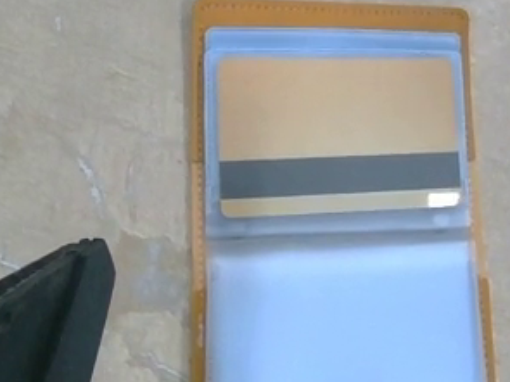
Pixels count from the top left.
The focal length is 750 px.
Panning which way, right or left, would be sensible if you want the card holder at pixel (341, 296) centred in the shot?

right

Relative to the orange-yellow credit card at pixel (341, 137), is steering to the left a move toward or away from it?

away from

